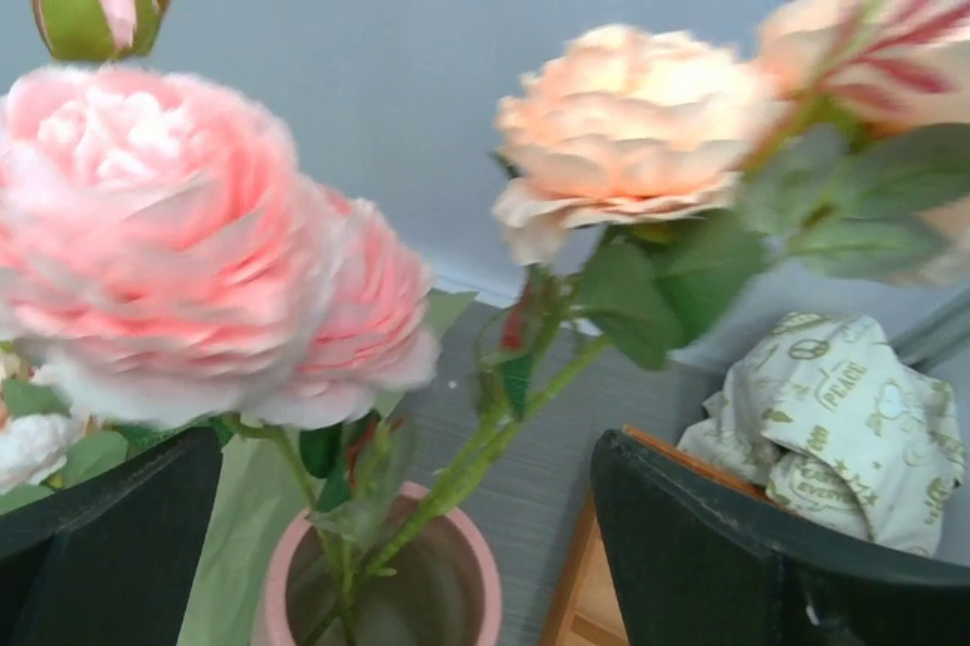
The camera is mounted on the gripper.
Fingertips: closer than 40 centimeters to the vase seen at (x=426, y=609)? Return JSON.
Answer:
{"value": true}
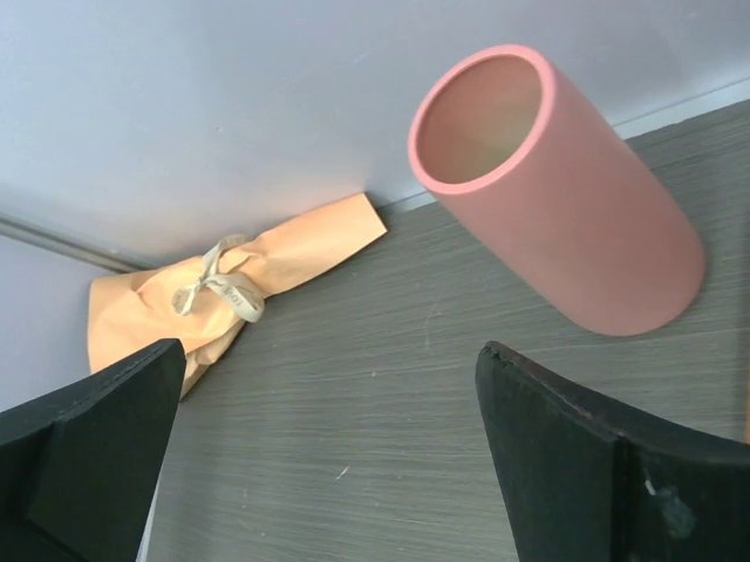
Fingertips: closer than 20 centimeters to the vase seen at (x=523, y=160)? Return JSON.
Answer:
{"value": true}
